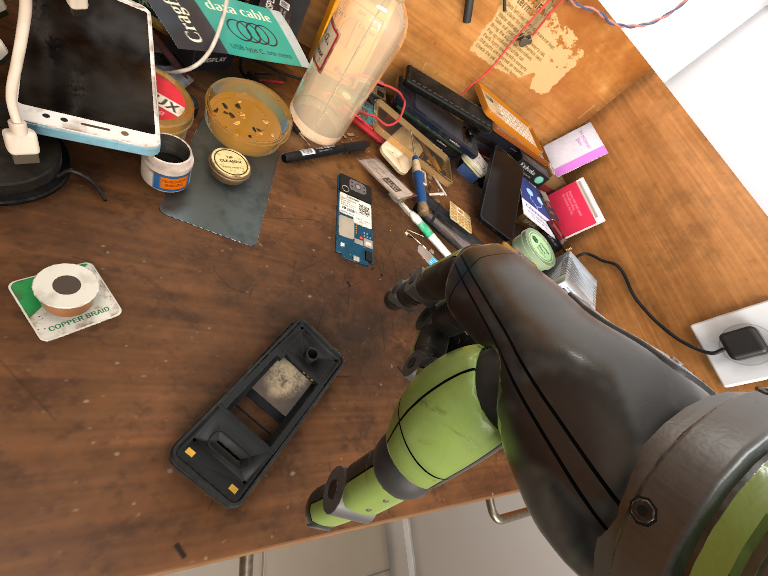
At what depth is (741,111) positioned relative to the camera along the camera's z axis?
0.55 meters

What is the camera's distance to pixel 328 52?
1.096 feet

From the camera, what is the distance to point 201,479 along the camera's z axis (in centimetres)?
19.8

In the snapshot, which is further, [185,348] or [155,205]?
[155,205]

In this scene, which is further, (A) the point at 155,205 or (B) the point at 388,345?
(B) the point at 388,345

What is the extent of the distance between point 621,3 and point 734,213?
336mm

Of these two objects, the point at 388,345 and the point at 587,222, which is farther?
the point at 587,222

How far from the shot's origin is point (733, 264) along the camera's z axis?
466mm

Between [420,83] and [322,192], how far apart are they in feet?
0.83

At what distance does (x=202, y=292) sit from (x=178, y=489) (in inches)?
4.91

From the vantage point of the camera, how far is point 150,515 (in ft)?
0.63

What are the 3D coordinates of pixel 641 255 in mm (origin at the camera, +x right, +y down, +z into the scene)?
(395, -50, 554)

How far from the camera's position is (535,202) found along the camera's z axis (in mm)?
620

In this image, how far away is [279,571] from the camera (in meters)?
0.84

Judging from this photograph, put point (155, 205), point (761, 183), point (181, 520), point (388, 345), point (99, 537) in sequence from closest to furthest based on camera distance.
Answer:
1. point (99, 537)
2. point (181, 520)
3. point (155, 205)
4. point (388, 345)
5. point (761, 183)

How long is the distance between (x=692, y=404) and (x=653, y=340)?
22.49 inches

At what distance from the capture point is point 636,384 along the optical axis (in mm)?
68

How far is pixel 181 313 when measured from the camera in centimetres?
24.5

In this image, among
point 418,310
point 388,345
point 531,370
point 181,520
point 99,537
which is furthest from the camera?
point 418,310

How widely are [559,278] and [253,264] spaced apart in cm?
43.4

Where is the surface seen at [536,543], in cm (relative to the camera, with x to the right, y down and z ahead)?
(29.1, 48.8, 68.9)

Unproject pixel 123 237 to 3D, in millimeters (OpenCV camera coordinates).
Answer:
(-177, -34, 246)

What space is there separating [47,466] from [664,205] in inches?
28.37
